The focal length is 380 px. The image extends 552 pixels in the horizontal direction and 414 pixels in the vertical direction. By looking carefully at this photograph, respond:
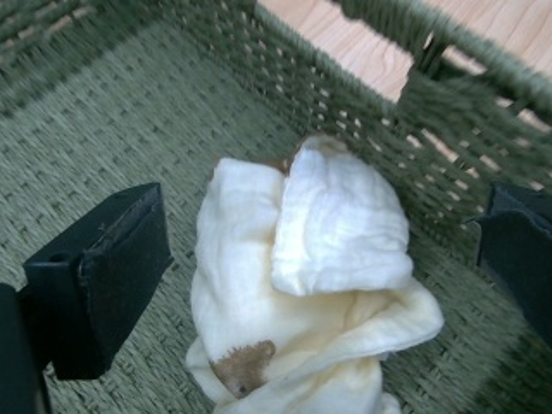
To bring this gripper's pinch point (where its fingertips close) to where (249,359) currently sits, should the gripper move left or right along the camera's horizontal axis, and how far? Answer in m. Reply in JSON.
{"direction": "left", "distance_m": 0.026}

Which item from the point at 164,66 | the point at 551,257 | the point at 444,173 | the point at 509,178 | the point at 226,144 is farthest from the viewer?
the point at 164,66

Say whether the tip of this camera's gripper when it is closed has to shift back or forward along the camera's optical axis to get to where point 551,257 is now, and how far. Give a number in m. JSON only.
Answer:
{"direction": "back", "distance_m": 0.042}

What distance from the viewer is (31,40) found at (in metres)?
0.261

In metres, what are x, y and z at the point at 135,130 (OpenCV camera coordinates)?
(-0.086, -0.047, 0.234)

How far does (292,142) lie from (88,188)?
0.120m

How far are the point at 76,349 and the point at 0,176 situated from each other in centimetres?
20.6

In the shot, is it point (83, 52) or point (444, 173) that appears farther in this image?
point (83, 52)

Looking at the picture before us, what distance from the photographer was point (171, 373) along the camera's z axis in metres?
0.181

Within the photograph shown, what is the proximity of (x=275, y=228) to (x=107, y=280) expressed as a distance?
93 mm

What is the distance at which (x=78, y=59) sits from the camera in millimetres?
257

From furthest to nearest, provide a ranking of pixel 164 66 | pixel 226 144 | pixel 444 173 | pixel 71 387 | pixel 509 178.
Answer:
pixel 164 66 > pixel 226 144 > pixel 71 387 > pixel 444 173 > pixel 509 178

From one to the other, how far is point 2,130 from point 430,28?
25.1 cm

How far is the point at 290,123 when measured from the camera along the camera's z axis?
22.6 centimetres

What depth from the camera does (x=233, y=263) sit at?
155 mm

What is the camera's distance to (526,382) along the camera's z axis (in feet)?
0.559

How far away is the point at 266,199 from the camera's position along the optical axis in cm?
16.6

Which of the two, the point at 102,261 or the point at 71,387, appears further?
the point at 71,387

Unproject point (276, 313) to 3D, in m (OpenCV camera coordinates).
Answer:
(0.001, 0.041, 0.146)

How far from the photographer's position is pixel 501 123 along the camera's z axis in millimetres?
111

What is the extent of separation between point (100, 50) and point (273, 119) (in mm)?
131

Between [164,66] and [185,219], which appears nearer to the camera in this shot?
[185,219]

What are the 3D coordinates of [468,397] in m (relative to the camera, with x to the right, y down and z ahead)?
(0.090, 0.090, 0.170)

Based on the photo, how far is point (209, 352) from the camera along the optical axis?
145mm

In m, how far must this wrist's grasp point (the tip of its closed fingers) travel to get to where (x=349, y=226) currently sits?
0.048

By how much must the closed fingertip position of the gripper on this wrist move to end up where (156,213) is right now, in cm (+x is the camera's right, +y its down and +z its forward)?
(-4.5, -0.1, -1.9)

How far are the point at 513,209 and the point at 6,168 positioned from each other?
259 mm
